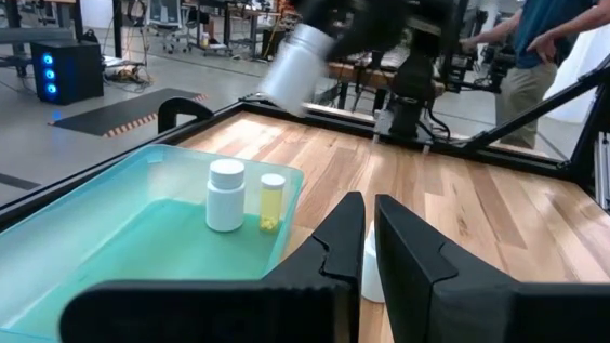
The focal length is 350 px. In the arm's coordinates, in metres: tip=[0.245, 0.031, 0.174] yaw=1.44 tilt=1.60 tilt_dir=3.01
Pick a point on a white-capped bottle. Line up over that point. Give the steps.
White-capped bottle: at (225, 182)
Where the gripper would land: below the image
Error right in the image: about -0.114 m
Error up in the image: about 0.237 m
Image right, in the arm's axes = (cos(yaw), sin(yaw)) = (cos(1.44), sin(1.44)) = (0.130, 0.991)
Image up, in the arm's axes = (-sin(yaw), cos(yaw)) = (-0.991, 0.130)
Move = error right * image right + error up * image up = -0.114 * (0.130, 0.991) + 0.237 * (-0.991, 0.130) = (-0.250, -0.082) m
Goal = tip + move = (0.245, 0.031) + (-0.250, -0.082) = (-0.005, -0.051) m
Length of the move = sqrt((-0.250)^2 + (-0.082)^2) = 0.263 m
Lined up already (within 0.02 m)? 0.263 >= 0.02, so no
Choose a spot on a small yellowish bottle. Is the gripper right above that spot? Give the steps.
Small yellowish bottle: at (270, 180)
Where the gripper would land: below the image
Error right in the image: about -0.071 m
Error up in the image: about 0.255 m
Image right, in the arm's axes = (cos(yaw), sin(yaw)) = (cos(1.44), sin(1.44)) = (0.130, 0.991)
Image up, in the arm's axes = (-sin(yaw), cos(yaw)) = (-0.991, 0.130)
Move = error right * image right + error up * image up = -0.071 * (0.130, 0.991) + 0.255 * (-0.991, 0.130) = (-0.262, -0.037) m
Goal = tip + move = (0.245, 0.031) + (-0.262, -0.037) = (-0.017, -0.006) m
Length of the move = sqrt((-0.262)^2 + (-0.037)^2) = 0.265 m
Lined up (within 0.02 m)? 0.265 >= 0.02, so no
